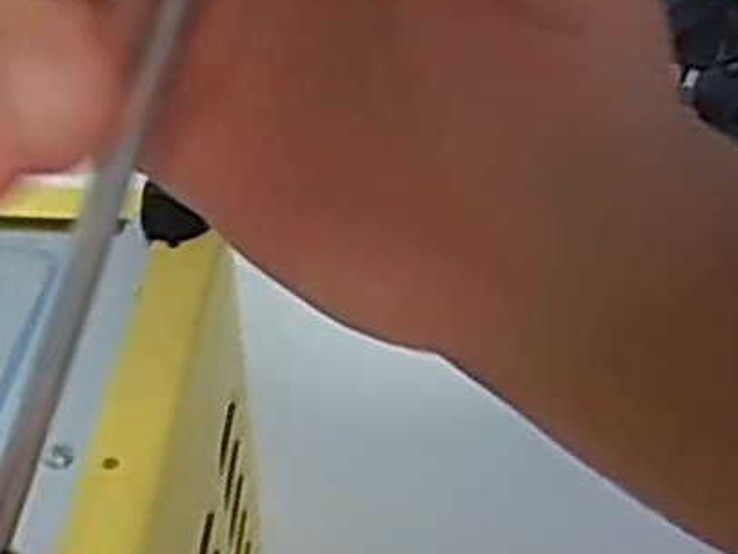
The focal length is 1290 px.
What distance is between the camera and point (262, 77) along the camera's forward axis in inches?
6.85

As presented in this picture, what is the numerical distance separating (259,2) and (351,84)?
1.7 centimetres

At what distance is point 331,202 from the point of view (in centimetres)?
17.6

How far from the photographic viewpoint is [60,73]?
133 mm

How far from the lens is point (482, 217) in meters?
0.170

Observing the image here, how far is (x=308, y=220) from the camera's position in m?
0.179

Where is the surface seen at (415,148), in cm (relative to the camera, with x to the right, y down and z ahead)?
(0.6, -1.7, 16.7)

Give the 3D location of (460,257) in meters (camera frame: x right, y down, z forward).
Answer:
(0.012, -0.003, 0.175)

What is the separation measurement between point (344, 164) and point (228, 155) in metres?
0.018

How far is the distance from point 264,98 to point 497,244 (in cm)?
3.7

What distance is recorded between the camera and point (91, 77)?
5.26 inches

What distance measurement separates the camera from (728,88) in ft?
2.240

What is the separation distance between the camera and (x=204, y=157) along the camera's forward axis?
0.183m

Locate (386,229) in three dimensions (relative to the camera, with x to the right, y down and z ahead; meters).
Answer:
(0.002, -0.007, 0.175)

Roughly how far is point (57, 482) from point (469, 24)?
6.79 inches

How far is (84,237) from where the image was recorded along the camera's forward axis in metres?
0.168
